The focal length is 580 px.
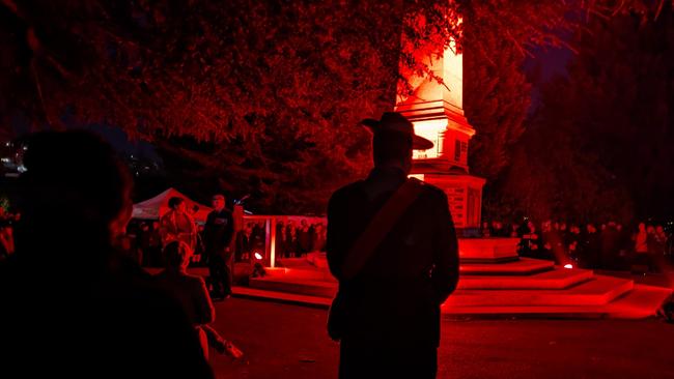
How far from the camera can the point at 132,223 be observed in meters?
20.3

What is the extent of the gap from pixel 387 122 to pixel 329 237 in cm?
68

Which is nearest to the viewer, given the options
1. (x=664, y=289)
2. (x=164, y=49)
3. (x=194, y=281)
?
(x=194, y=281)

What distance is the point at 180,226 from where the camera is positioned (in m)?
9.48

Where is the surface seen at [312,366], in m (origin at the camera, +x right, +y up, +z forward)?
(-0.27, -1.96, 6.45)

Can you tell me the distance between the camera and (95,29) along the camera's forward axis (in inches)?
227

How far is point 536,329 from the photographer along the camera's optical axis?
8609mm

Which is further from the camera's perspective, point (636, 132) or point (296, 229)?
point (636, 132)

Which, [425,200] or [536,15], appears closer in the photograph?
[425,200]

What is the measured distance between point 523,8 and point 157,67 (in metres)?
4.40

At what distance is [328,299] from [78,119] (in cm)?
556

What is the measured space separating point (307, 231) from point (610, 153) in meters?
19.7

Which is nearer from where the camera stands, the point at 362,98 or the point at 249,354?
the point at 249,354

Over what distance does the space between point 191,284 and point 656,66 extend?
115ft

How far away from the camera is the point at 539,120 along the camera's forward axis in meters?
34.6

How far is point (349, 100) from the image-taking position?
27.7ft

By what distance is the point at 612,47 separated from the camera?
34281mm

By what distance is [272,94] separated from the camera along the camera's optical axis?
24.6 ft

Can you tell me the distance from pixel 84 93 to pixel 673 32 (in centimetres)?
3433

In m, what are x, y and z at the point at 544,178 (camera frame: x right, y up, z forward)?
(10.53, 0.55, 29.53)

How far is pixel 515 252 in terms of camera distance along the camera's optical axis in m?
13.8

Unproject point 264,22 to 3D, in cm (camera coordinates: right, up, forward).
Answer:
(-75, 175, 610)

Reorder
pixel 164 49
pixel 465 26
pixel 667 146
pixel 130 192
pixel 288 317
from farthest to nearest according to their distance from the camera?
1. pixel 667 146
2. pixel 288 317
3. pixel 465 26
4. pixel 164 49
5. pixel 130 192
